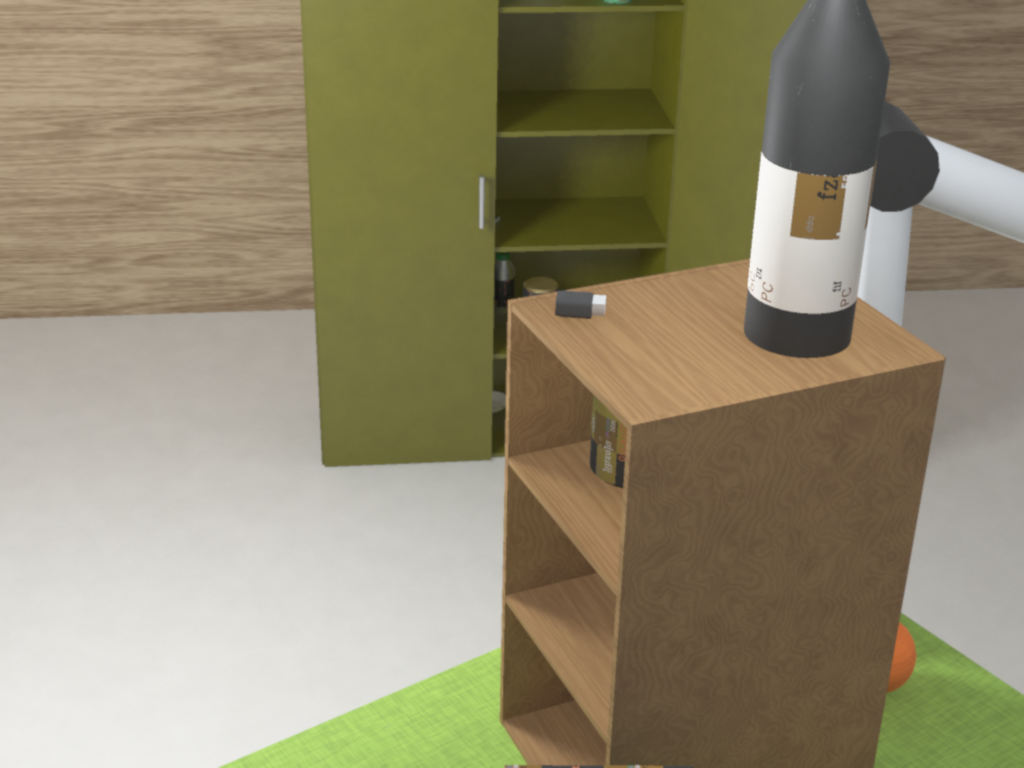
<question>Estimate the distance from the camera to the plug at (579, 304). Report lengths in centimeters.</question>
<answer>The depth is 127 centimetres.</answer>
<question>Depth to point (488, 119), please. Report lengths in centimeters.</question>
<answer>Its depth is about 290 centimetres.</answer>
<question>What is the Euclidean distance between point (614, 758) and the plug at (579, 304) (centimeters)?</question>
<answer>It's about 38 centimetres.</answer>
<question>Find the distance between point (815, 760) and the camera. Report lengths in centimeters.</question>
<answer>About 139 centimetres from the camera.</answer>
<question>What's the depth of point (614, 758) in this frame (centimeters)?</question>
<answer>Looks like 128 centimetres.</answer>
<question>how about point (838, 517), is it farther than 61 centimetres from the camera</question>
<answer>Yes.</answer>
